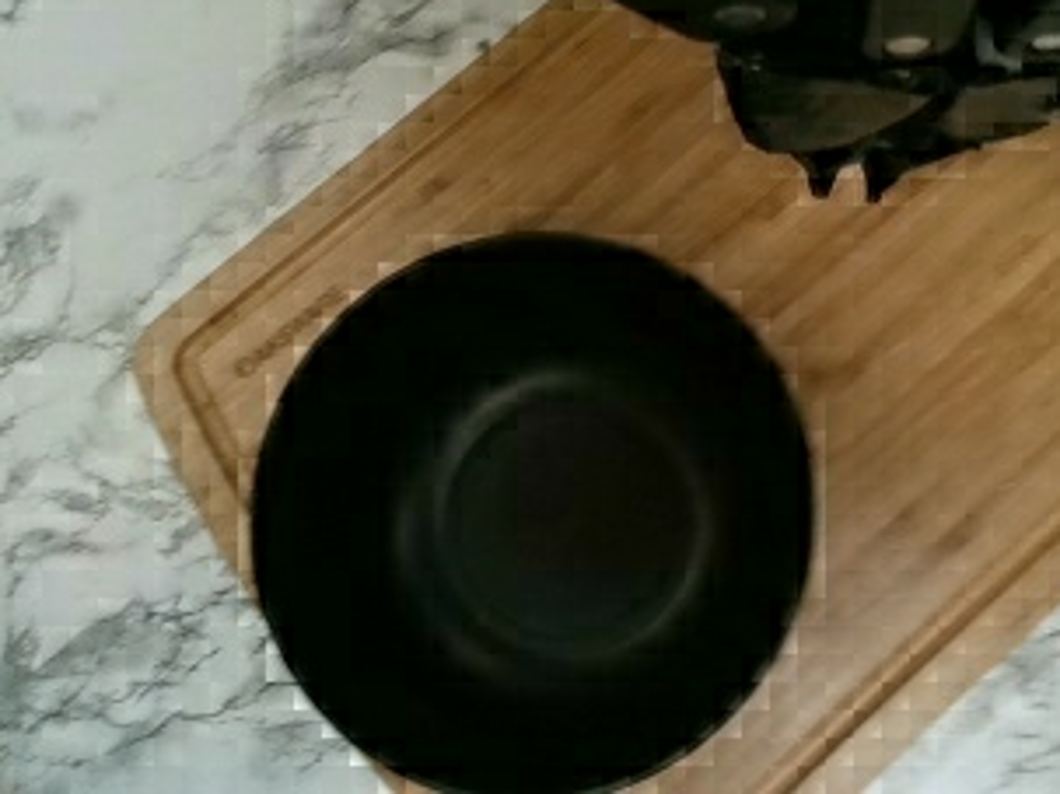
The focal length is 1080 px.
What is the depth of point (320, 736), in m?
0.387
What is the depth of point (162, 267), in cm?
44.3
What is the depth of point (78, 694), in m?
0.401
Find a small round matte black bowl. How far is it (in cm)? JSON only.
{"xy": [533, 487], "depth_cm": 38.5}
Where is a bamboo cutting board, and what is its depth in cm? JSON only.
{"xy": [1016, 327], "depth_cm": 38.6}
